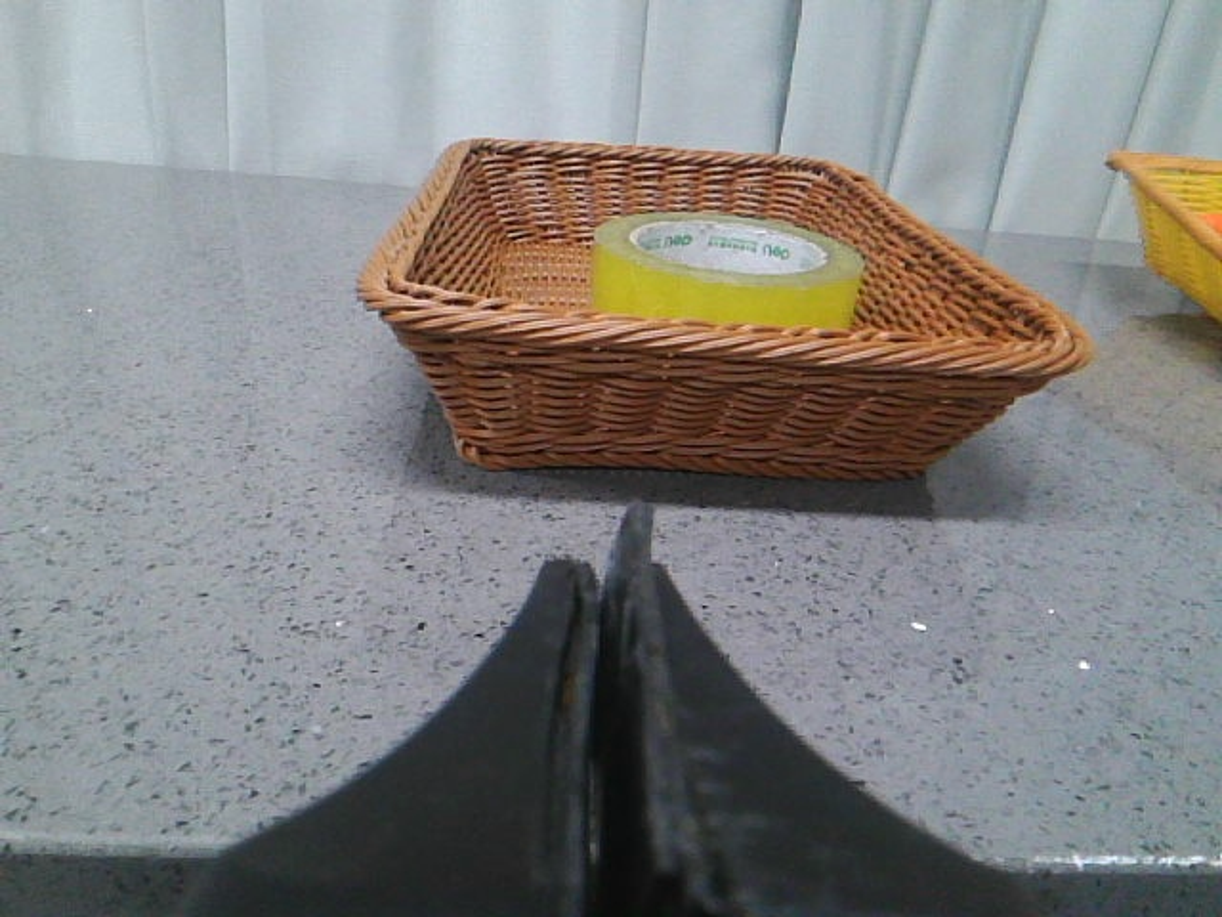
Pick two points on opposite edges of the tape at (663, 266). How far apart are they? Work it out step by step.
True span ≈ 10.4 cm
Edge pixels: (592, 258), (860, 278)
Span in the image = √((860 − 592)² + (278 − 258)²) = 269 px
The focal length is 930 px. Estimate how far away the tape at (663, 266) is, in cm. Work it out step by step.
Distance from the camera = focal length × true span ÷ span in the image = 930 × 10.4 ÷ 269 = 36.0 cm
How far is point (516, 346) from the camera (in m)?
0.279
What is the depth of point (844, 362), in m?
0.282
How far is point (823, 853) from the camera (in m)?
0.062
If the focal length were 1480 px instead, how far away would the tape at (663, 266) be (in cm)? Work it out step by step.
Distance from the camera = focal length × true span ÷ span in the image = 1480 × 10.4 ÷ 269 = 57.2 cm
